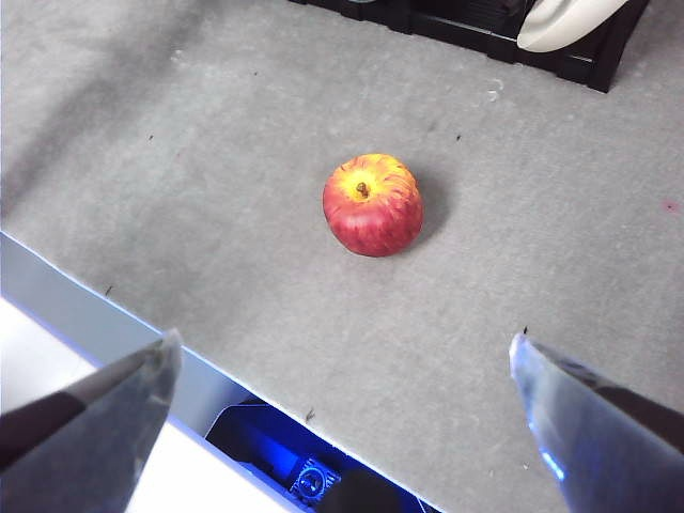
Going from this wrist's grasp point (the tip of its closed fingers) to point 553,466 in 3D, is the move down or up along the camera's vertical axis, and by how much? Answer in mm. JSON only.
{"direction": "down", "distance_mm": 24}

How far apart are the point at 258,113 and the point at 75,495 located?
0.415m

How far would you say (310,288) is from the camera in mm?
383

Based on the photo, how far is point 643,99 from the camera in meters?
0.369

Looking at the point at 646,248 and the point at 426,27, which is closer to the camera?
the point at 646,248

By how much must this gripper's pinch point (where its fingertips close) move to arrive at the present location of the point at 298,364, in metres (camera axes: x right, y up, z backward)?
(-0.039, -0.057, -0.228)

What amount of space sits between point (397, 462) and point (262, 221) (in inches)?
8.61

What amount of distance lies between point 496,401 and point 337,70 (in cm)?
32.2

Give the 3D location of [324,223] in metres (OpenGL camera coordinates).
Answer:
(-0.022, 0.026, -0.400)

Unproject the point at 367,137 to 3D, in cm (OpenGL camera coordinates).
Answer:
(1.4, 10.3, -41.9)

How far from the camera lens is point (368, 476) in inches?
12.58

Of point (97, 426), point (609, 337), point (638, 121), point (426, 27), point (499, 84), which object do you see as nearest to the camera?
point (97, 426)

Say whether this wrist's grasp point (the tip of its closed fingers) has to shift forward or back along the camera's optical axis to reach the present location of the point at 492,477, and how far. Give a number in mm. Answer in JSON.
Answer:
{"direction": "forward", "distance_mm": 171}

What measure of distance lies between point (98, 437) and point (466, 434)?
270mm

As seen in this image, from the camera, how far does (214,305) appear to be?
39.7 centimetres

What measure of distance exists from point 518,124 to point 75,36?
51.8cm

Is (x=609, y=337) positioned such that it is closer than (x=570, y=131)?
Yes

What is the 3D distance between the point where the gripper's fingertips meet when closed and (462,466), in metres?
0.221

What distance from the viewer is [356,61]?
17.79 inches

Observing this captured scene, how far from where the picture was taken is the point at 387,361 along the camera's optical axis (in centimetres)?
34.7

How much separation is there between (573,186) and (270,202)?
0.242 meters

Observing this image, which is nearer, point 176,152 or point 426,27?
point 426,27

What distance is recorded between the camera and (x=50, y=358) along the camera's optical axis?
421 millimetres

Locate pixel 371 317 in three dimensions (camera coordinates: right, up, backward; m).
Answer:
(0.016, -0.047, -0.362)

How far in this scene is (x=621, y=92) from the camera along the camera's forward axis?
0.376m

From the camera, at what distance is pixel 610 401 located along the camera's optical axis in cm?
9.5

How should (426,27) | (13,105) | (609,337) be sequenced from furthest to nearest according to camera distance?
(13,105), (426,27), (609,337)
